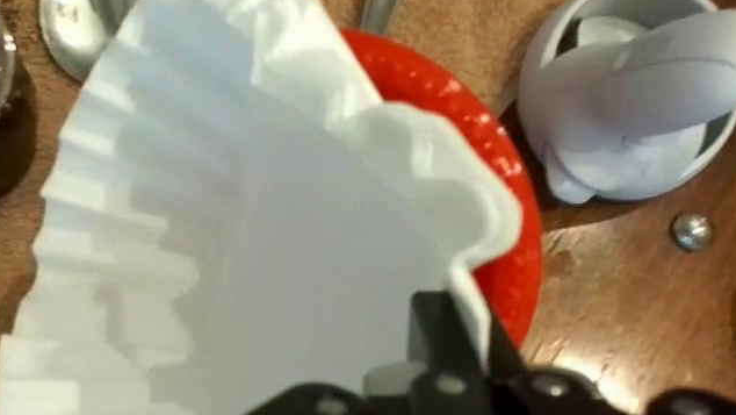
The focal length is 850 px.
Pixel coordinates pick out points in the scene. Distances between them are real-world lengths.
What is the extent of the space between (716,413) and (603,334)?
0.263 metres

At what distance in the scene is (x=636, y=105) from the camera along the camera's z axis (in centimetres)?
31.2

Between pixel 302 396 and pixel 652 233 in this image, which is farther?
pixel 652 233

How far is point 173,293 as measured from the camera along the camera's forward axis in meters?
0.205

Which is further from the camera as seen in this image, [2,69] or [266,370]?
[2,69]

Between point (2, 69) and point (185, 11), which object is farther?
point (2, 69)

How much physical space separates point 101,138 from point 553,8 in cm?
26.3

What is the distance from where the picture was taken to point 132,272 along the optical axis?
206 mm

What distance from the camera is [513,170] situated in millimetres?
275

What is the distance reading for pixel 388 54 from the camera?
0.893 ft

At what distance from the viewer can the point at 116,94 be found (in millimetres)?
204

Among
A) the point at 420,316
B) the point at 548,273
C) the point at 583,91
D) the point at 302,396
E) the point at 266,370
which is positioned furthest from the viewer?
the point at 548,273

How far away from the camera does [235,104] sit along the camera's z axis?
0.194 meters

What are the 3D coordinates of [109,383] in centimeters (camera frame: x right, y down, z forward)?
(-6.2, 4.2, 19.9)

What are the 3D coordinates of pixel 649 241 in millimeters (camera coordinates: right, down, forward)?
(125, 16, 393)

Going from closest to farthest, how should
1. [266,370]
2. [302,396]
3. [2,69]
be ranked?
[302,396] → [266,370] → [2,69]

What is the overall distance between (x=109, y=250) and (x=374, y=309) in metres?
0.074

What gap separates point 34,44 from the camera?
35.4cm

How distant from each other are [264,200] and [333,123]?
0.086 feet

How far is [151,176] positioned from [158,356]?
4.4 cm

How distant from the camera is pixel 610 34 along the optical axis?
404 mm

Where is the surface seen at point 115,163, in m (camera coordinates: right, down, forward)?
(-0.062, -0.011, 0.206)

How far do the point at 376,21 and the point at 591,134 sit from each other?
105mm
